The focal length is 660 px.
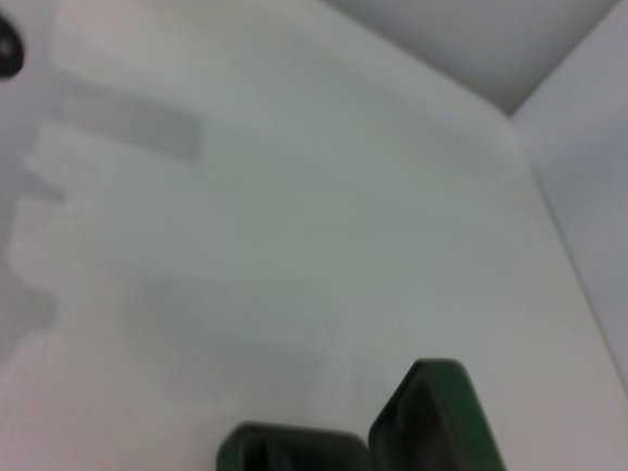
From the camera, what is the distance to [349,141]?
0.543 m

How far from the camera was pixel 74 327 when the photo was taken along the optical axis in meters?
0.296

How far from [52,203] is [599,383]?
433 mm

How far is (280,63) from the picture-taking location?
21.94 inches

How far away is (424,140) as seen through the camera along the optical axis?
0.620 metres

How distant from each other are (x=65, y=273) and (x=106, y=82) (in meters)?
0.153

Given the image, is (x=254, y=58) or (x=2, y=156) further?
(x=254, y=58)

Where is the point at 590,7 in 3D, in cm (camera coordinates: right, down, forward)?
(29.2, -24.2, 70.9)

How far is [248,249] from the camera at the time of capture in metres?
0.393

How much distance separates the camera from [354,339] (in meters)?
0.398

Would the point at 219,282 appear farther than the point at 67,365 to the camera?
Yes

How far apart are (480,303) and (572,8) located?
386mm

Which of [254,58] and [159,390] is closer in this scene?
[159,390]

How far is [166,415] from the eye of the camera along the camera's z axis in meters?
0.294

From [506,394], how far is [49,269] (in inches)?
12.02

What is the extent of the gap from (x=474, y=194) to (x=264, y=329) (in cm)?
32.1

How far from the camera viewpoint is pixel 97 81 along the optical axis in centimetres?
41.0

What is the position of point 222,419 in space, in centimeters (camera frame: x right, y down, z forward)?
(-4.3, 8.6, 31.0)

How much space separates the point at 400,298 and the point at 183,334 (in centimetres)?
17.4

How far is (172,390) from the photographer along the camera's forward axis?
0.999 ft

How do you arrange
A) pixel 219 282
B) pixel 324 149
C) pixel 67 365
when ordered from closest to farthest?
1. pixel 67 365
2. pixel 219 282
3. pixel 324 149

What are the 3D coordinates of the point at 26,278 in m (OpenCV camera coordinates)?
(-0.129, 0.019, 0.298)

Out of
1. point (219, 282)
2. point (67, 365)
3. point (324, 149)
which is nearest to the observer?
point (67, 365)
